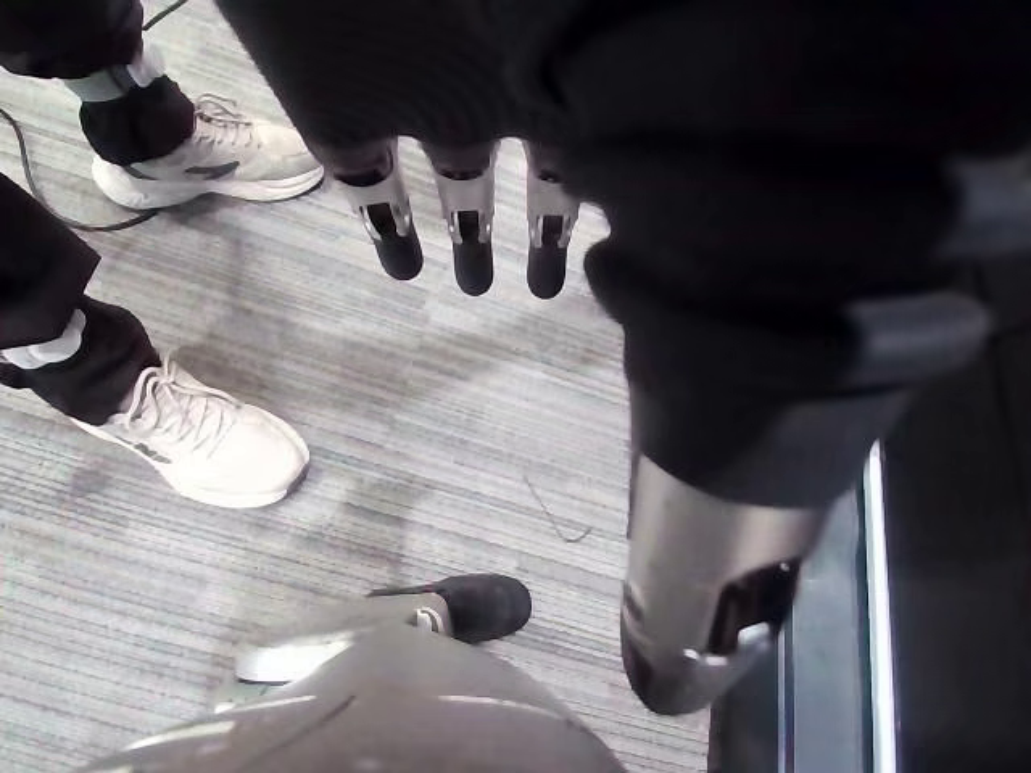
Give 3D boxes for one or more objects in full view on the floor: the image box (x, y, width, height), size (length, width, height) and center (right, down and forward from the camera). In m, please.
1. white sneaker: [74, 359, 235, 150], [0.179, 0.099, 0.095], [-0.307, 0.058, 0.498] m

